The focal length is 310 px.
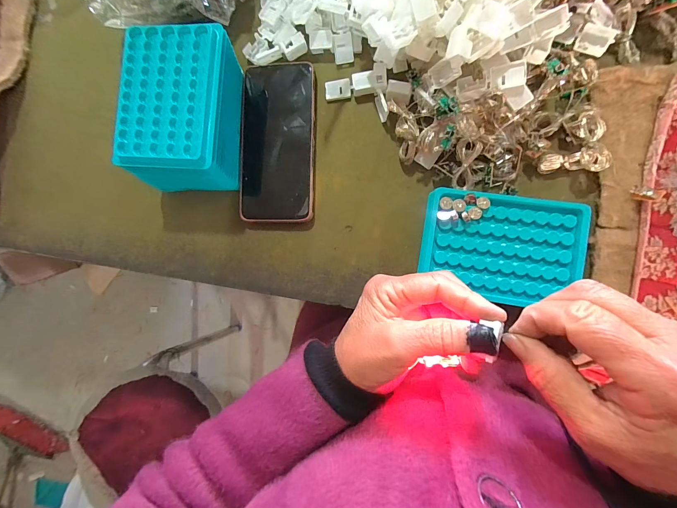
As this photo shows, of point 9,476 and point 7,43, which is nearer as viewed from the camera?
point 7,43

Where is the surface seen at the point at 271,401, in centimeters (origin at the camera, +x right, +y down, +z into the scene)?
(-5.2, 11.4, 24.5)

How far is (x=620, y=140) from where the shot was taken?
0.940 ft

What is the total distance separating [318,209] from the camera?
0.330 metres

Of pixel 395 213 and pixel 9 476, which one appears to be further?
pixel 9 476

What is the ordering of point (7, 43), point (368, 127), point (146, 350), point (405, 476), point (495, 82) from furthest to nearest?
point (146, 350) > point (7, 43) > point (368, 127) > point (495, 82) > point (405, 476)

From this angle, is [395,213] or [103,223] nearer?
[395,213]

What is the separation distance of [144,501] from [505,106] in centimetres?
43.5

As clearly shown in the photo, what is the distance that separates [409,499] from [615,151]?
1.096 feet

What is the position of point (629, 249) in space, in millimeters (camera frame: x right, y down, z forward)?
(260, -4, 282)

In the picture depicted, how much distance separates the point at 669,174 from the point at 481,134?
17.1 cm

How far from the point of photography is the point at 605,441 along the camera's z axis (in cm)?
16.4

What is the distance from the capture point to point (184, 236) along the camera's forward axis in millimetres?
346

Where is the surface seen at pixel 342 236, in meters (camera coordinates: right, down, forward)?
(0.004, -0.019, 0.326)

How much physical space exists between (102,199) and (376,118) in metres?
0.357

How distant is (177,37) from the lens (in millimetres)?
273

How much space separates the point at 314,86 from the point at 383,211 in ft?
0.498

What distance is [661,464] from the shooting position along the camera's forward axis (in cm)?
15.1

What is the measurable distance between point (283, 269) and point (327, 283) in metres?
0.050

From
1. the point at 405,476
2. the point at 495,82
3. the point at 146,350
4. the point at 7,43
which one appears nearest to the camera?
the point at 405,476

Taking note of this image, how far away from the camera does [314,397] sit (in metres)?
0.231

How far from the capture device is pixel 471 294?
218mm

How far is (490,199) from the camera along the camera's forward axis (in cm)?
28.1
